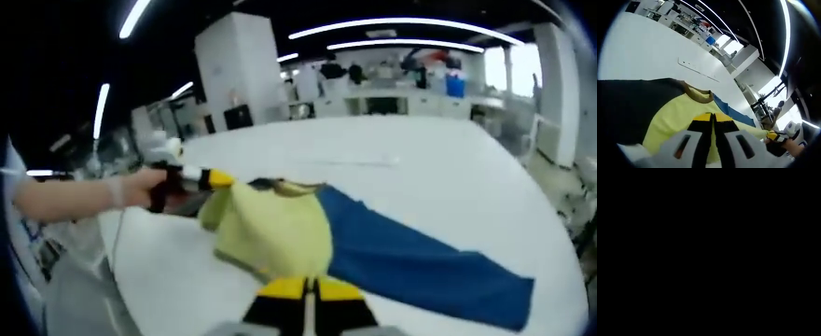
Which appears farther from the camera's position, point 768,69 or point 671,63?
point 768,69

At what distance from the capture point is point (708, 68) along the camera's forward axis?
1.739ft

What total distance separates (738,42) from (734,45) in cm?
50.7

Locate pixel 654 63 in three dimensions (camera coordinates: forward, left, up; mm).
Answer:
(185, 195, 62)

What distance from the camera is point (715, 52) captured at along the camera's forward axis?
3.108 metres

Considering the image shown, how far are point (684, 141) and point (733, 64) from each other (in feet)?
15.188

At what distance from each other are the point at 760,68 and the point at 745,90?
308.8 cm

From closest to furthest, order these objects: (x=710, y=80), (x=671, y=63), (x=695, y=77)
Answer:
(x=671, y=63) → (x=695, y=77) → (x=710, y=80)

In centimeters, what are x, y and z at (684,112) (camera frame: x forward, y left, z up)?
(16.6, 6.9, -7.5)

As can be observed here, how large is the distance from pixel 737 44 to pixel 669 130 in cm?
651.6

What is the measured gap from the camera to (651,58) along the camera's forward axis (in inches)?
7.23

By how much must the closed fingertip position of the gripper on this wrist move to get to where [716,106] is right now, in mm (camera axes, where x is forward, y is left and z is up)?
(153, -19, -42)

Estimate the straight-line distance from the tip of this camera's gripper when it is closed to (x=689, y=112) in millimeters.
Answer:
82

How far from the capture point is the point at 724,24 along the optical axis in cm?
443.7

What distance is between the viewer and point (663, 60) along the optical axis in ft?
0.744

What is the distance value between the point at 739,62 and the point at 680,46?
13.789 ft

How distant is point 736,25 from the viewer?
3284 mm

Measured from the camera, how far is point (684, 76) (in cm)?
26.7

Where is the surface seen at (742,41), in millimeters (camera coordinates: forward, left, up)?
(4765, -2314, 3189)

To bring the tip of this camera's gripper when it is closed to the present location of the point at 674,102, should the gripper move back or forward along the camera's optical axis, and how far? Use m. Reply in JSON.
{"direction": "forward", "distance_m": 0.039}

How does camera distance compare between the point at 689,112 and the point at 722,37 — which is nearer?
the point at 689,112

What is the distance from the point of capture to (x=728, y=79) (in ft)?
2.397

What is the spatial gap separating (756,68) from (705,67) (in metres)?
5.187

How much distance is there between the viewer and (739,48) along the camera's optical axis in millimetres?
5147

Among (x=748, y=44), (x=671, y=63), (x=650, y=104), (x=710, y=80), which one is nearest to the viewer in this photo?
(x=650, y=104)

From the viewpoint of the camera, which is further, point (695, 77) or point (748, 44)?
point (748, 44)

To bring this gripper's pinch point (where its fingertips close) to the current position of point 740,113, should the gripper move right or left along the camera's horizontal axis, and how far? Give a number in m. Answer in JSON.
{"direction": "right", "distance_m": 0.173}
